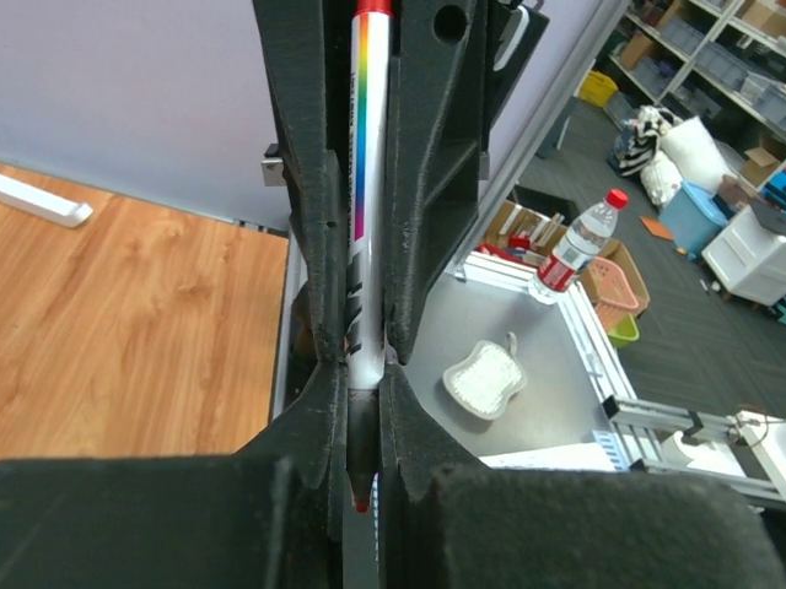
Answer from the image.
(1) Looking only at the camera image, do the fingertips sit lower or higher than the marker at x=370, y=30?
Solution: The fingertips are lower in the camera image.
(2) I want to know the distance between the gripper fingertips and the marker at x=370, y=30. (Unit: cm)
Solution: Looks like 8.7 centimeters.
